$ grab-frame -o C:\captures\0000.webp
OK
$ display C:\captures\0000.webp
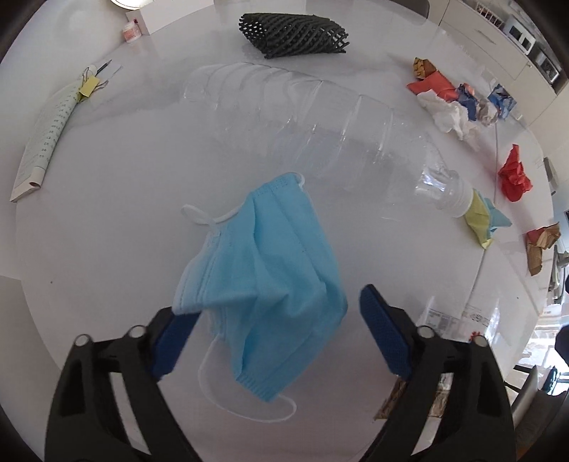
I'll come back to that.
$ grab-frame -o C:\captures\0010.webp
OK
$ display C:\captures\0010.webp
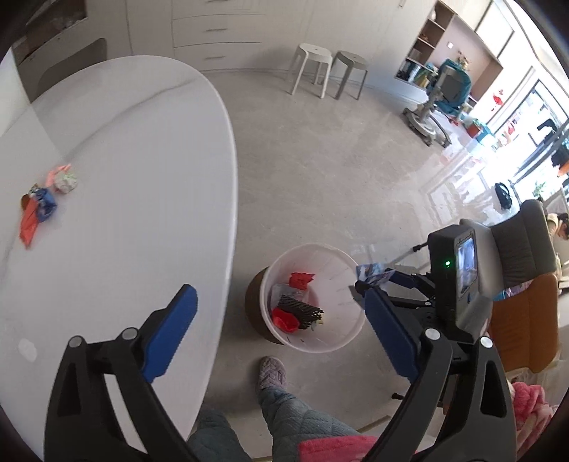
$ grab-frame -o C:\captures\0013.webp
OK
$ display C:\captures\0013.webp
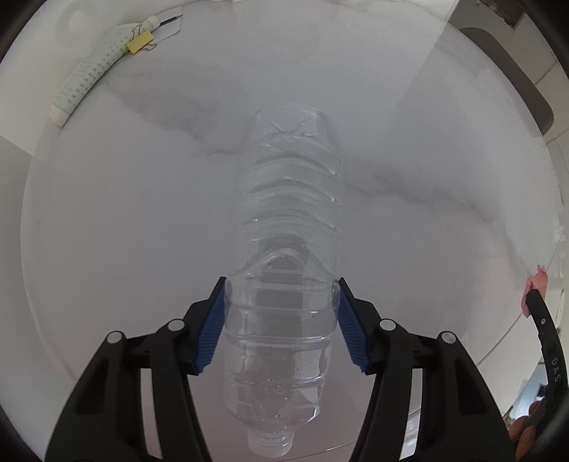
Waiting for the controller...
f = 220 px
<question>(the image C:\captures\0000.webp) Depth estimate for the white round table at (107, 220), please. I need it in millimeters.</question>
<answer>~153 mm</answer>
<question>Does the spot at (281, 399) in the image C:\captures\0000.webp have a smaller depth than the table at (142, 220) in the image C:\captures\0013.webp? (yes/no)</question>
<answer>yes</answer>
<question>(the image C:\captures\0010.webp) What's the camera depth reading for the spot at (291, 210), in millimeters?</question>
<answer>~1129 mm</answer>
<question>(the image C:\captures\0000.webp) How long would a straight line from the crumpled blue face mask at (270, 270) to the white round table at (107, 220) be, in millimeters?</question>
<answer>~170 mm</answer>
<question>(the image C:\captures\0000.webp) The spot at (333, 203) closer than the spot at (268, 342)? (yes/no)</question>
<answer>no</answer>
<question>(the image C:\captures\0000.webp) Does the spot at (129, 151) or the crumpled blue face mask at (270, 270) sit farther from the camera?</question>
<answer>the spot at (129, 151)</answer>
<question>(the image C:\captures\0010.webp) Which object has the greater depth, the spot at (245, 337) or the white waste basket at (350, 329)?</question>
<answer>the spot at (245, 337)</answer>
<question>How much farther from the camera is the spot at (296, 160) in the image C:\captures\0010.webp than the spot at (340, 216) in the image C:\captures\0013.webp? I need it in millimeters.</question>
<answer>1115 mm</answer>
